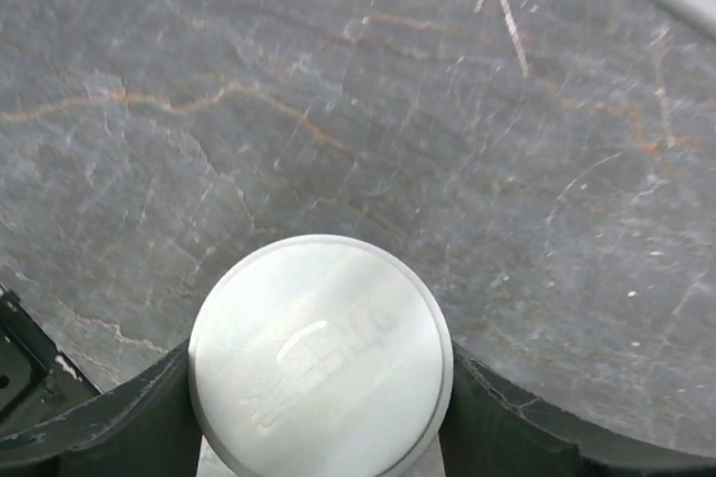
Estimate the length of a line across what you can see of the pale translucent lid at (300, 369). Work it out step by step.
True size ≈ 6.3 cm
Endpoints: (191, 369), (451, 369)
Size in the image = 451 - 191 = 260 px
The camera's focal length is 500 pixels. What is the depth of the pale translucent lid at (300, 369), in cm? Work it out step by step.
Distance = focal length · true size / size in the image = 500 · 6.3 / 260 = 12.1 cm
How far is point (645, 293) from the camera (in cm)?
25.0
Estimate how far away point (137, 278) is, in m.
0.258
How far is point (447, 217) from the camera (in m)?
0.263
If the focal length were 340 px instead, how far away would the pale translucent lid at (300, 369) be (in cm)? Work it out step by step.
Distance = focal length · true size / size in the image = 340 · 6.3 / 260 = 8.2 cm
